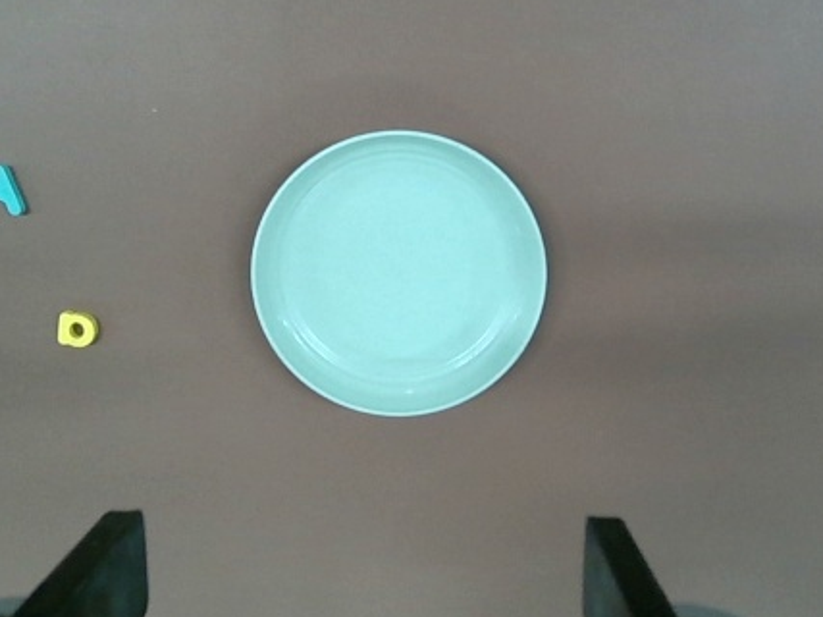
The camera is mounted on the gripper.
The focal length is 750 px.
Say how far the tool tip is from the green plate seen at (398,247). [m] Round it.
I estimate 0.36 metres.
